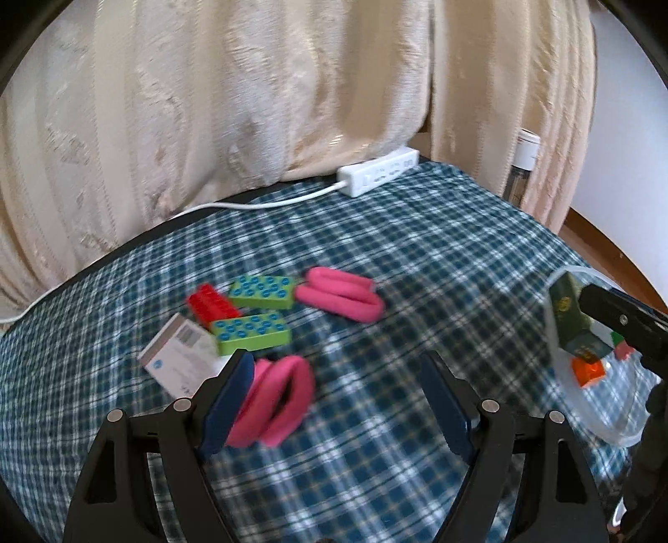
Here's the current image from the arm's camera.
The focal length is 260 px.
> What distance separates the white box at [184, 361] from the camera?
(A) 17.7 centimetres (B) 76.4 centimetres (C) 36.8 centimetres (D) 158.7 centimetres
A
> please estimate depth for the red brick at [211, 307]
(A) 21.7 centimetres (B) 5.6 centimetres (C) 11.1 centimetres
A
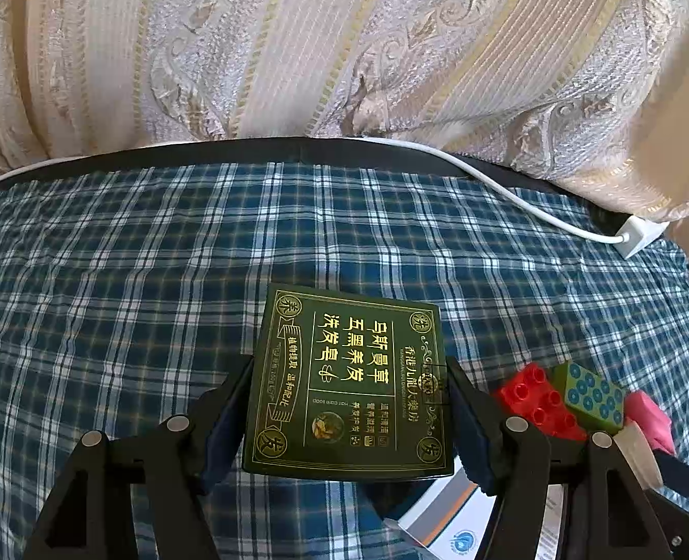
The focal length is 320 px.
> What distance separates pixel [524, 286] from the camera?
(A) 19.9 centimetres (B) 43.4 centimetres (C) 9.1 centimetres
A
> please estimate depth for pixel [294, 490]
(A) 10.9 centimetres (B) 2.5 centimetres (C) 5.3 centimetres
A
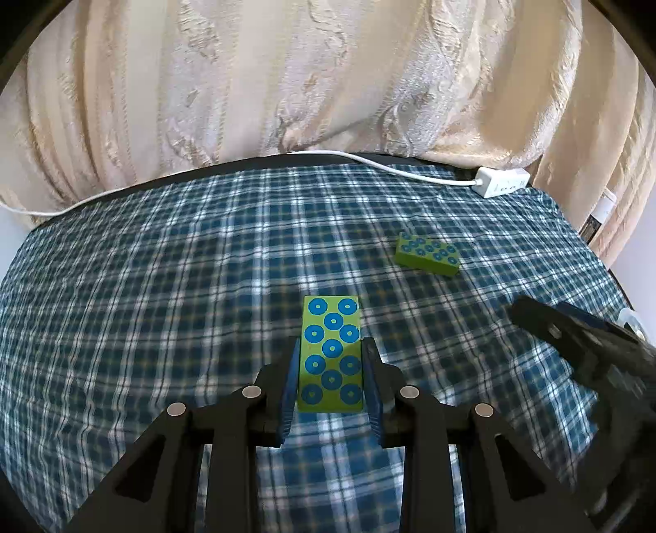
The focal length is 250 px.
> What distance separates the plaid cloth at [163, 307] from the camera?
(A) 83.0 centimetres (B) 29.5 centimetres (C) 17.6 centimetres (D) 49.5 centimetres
C
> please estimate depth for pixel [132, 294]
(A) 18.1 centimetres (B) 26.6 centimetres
A
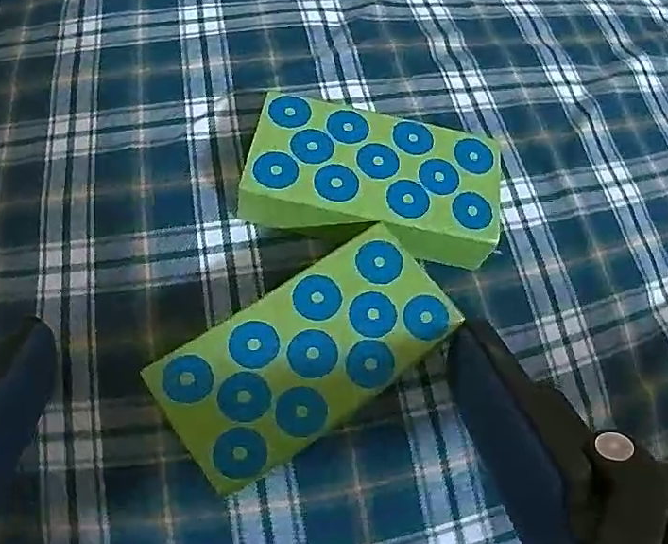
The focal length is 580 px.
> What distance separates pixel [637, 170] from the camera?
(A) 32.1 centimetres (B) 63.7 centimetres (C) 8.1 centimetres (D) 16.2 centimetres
D
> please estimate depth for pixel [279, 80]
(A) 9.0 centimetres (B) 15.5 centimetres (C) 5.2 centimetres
B
